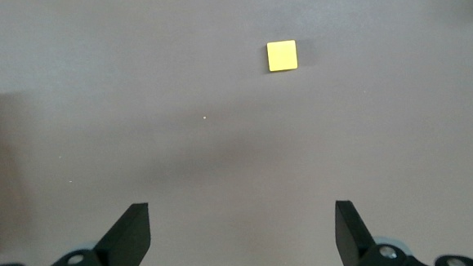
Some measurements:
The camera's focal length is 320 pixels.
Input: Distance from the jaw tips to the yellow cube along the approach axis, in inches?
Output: Roughly 15.9 inches.
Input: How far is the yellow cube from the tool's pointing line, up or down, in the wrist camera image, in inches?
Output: Up by 3.4 inches.
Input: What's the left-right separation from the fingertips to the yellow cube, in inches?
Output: Right by 1.8 inches.
